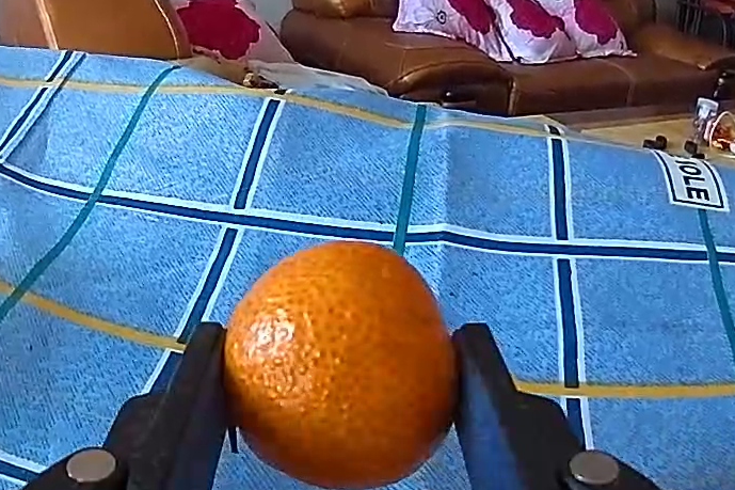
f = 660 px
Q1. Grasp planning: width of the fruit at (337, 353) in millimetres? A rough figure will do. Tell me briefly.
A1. Something like 37 mm.

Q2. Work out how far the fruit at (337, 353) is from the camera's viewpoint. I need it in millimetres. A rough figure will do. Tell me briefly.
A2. 98 mm or so.

